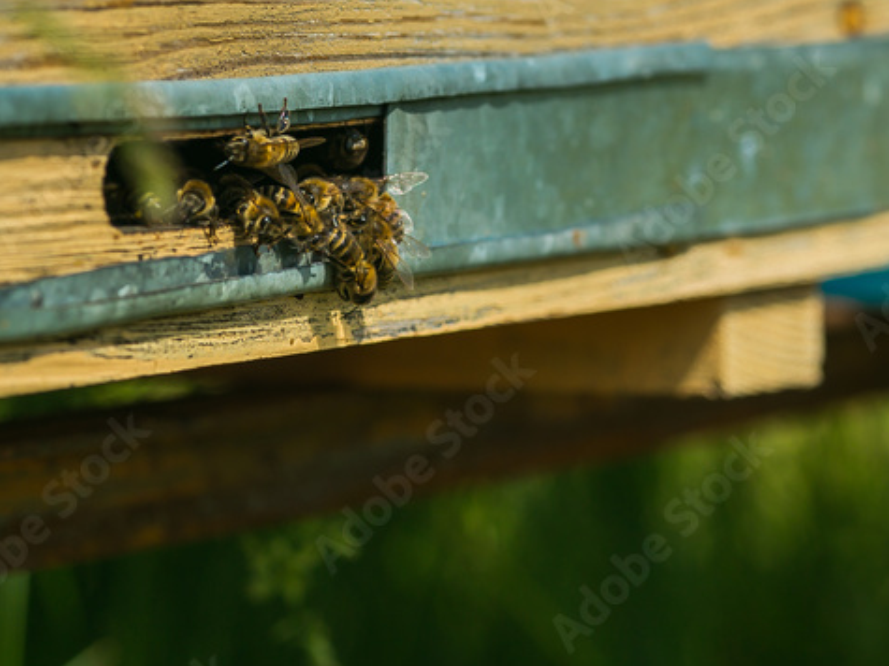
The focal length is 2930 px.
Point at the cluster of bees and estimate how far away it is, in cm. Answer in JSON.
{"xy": [298, 204], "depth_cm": 57.4}
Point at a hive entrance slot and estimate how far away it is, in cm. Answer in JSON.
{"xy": [204, 156], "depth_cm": 59.2}
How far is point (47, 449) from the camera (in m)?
0.66
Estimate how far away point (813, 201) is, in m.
0.69
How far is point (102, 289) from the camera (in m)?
0.55
